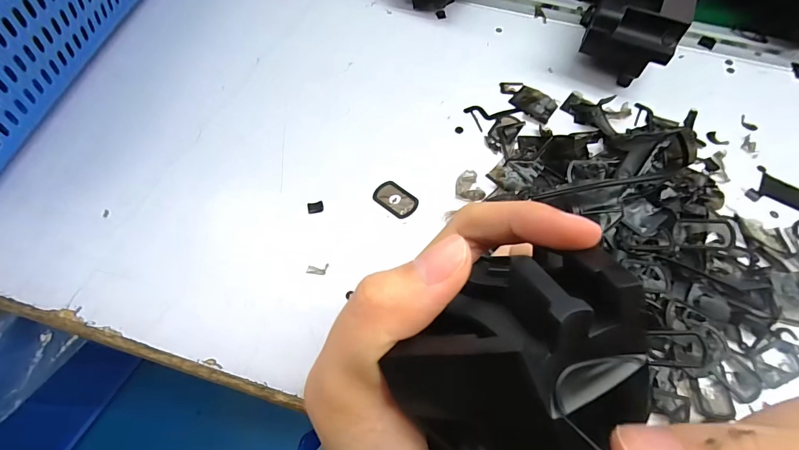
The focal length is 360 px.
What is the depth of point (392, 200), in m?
0.198
